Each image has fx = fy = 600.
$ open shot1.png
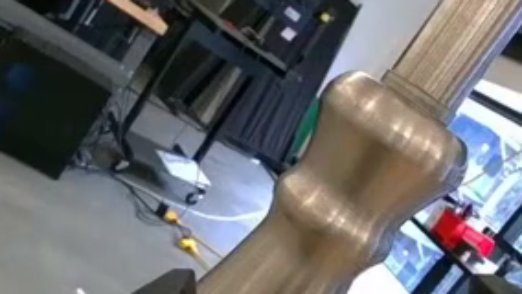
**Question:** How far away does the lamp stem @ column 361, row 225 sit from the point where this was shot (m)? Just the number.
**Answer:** 0.14

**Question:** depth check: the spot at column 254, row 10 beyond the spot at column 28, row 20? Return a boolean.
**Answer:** True

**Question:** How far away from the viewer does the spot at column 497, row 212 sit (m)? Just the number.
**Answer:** 4.10

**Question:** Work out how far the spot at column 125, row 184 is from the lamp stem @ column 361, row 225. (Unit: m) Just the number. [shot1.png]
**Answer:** 3.04

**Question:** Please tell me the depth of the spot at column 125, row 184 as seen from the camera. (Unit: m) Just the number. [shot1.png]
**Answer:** 3.08

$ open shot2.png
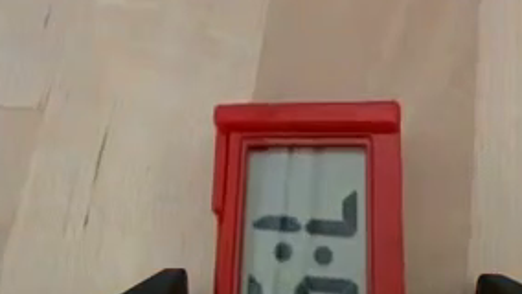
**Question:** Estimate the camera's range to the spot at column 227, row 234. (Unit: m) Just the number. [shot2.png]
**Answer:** 0.10

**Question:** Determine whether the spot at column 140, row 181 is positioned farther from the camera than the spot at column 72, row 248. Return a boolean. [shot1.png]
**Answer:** True

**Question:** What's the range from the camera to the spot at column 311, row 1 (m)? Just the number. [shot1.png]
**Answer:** 3.44

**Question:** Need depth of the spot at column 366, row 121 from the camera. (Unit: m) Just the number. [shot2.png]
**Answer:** 0.11

